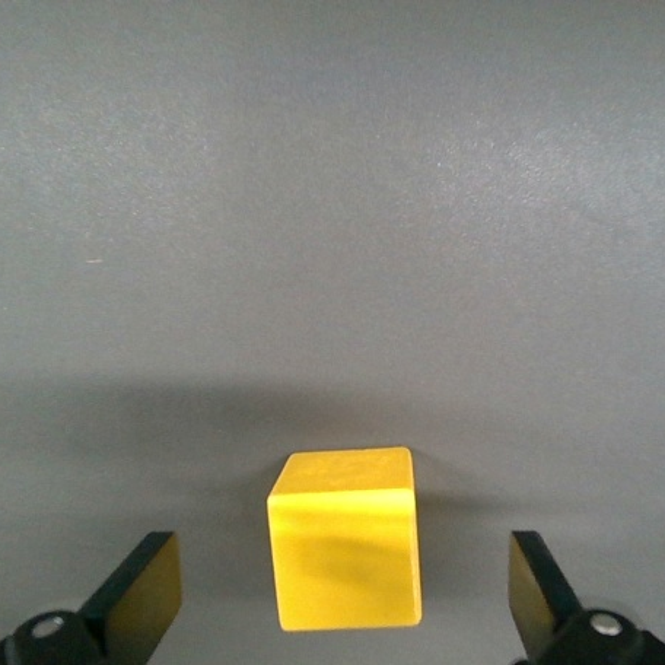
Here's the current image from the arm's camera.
* **true width of the yellow block:** 4.9cm
